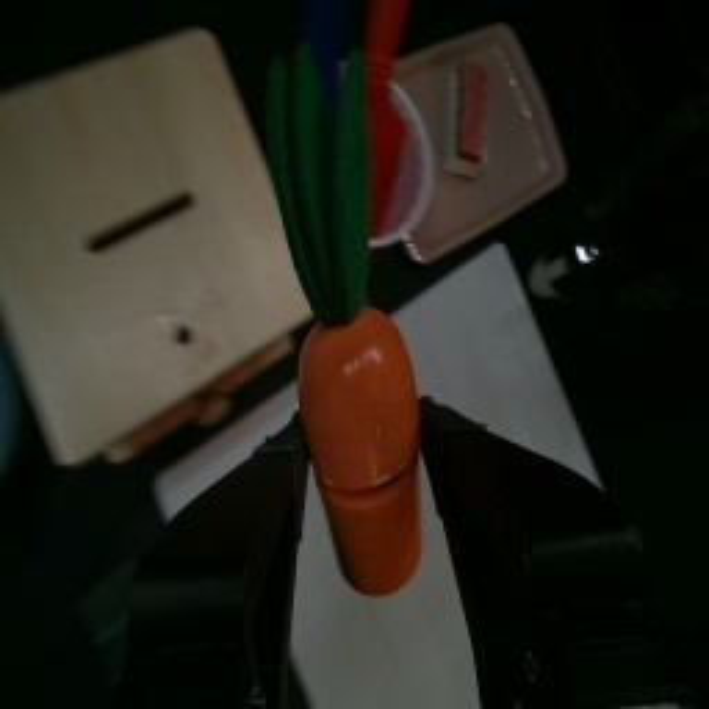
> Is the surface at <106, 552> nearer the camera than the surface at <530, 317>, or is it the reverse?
The surface at <106, 552>.
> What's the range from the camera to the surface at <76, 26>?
35.7 cm.
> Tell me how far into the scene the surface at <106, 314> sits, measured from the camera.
24.2 cm.
